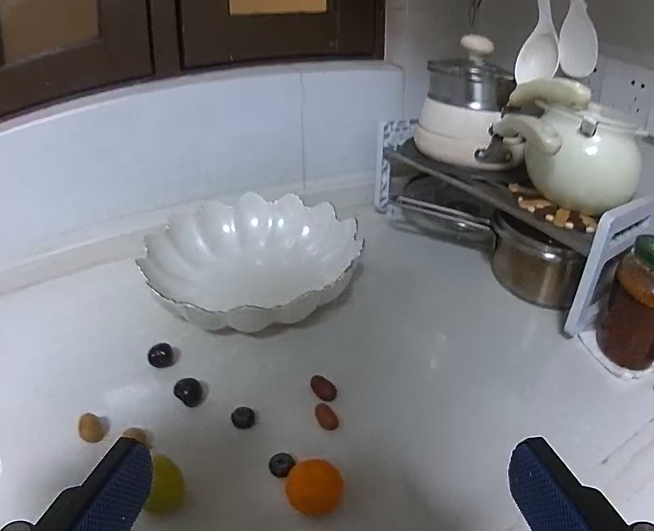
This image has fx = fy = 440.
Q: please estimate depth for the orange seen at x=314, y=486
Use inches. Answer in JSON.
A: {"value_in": 11.6}
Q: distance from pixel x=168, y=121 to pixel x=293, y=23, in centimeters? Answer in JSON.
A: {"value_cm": 26.8}
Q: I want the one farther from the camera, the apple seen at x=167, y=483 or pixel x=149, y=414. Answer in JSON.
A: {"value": "pixel x=149, y=414"}
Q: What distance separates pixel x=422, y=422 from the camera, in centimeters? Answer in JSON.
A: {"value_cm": 38.2}
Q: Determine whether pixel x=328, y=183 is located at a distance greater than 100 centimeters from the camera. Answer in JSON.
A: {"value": false}
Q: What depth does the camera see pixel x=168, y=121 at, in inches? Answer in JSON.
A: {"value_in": 23.2}
